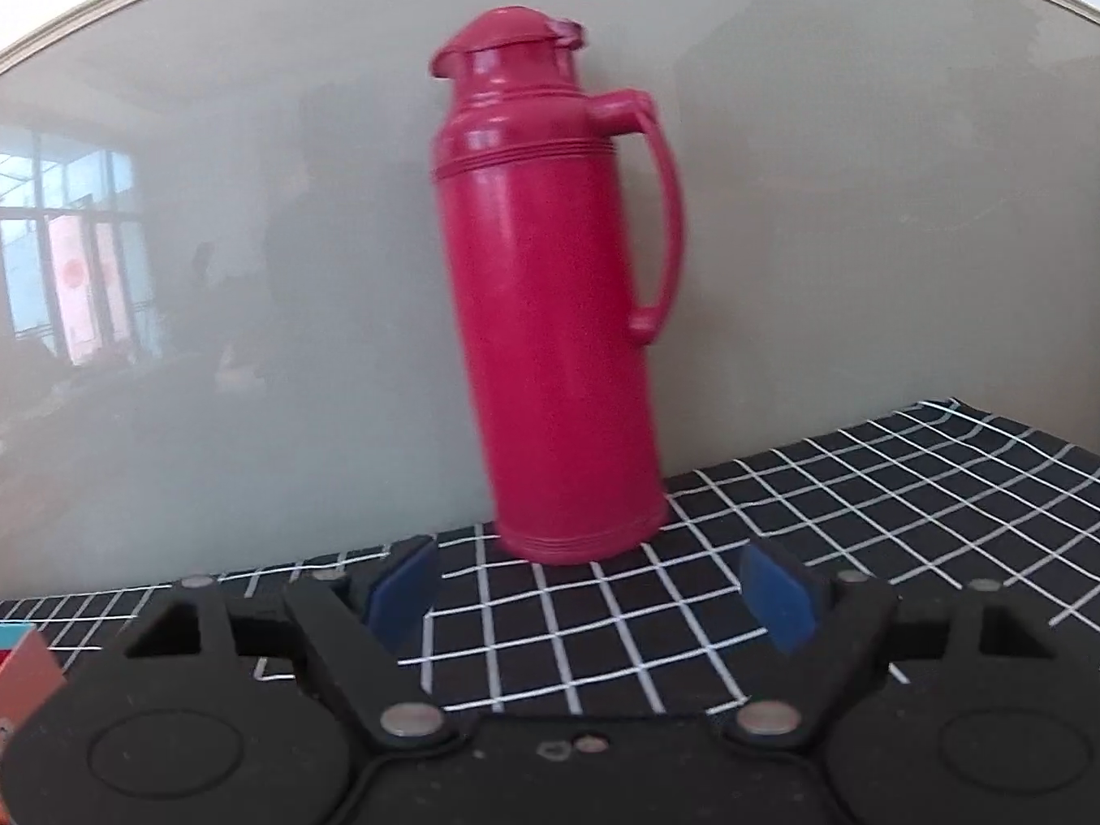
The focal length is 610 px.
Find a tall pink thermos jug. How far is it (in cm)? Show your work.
Position in the image: (555, 329)
Edge pixels: (455, 298), (680, 263)
Apparent size = √((680 − 455)² + (298 − 263)²) = 228 px
Real size ≈ 15.1 cm
Distance from the camera = focal length × real size / apparent size = 610 × 15.1 / 228 = 40.4 cm
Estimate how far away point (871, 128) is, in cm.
51.6
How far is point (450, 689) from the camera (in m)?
0.294
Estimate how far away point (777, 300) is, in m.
0.531
